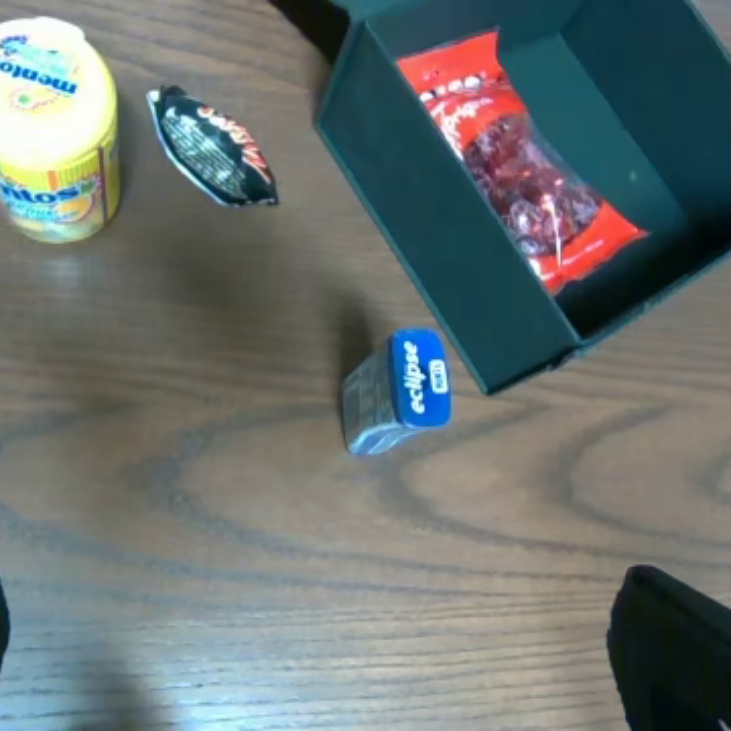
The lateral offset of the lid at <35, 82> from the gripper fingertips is 96 millimeters left.
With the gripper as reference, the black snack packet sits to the left.
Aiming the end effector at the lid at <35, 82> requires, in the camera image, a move up.
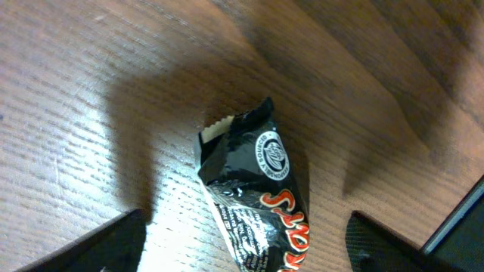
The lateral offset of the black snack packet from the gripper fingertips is 3 millimeters right.
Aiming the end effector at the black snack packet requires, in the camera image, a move up.
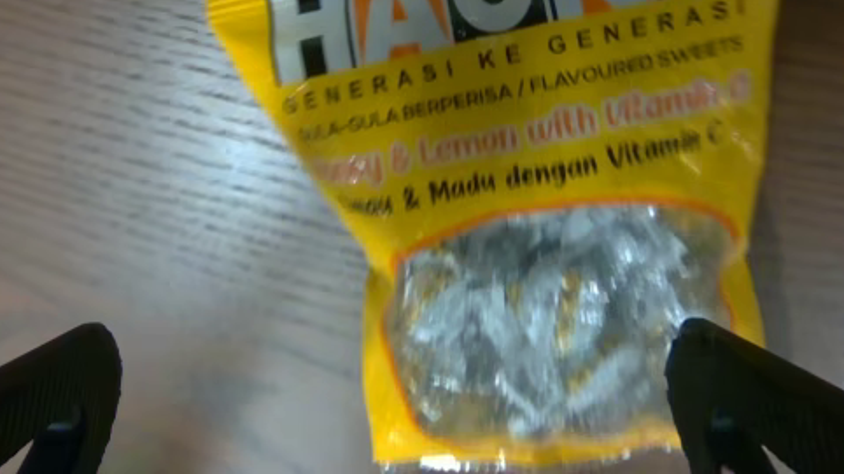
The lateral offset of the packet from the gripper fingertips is 19 millimeters right.
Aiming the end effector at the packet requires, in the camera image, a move up.
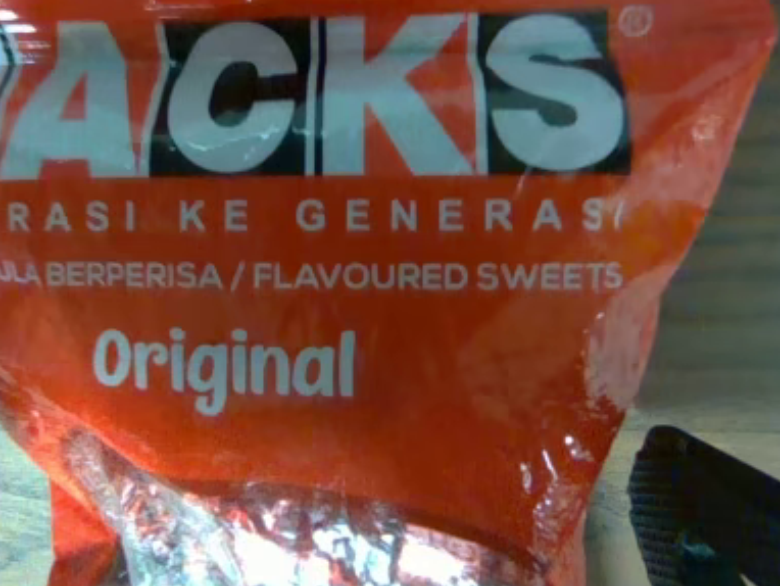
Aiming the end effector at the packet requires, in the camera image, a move up.
